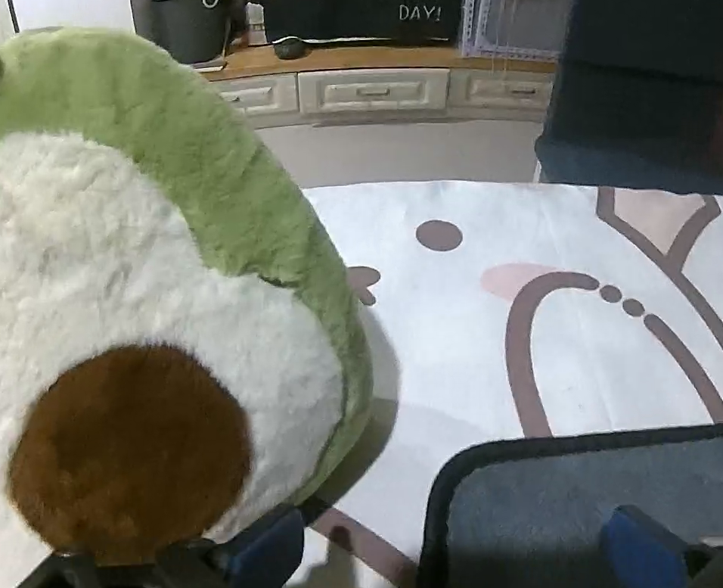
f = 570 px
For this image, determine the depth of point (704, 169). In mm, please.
924
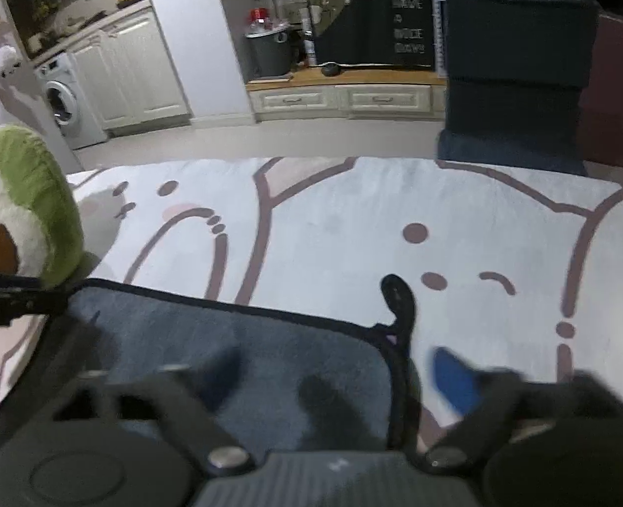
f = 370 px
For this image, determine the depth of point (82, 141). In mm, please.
2500
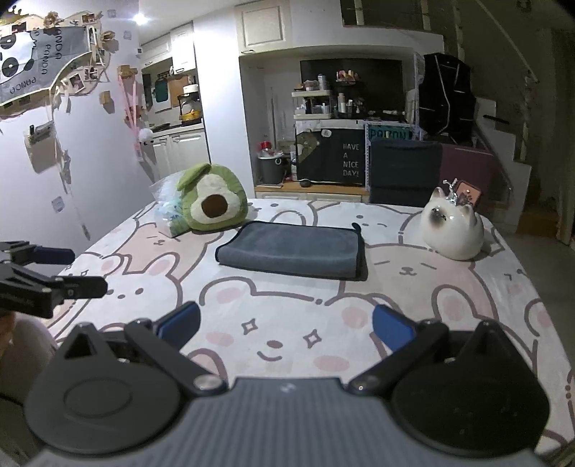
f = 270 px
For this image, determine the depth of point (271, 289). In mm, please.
484
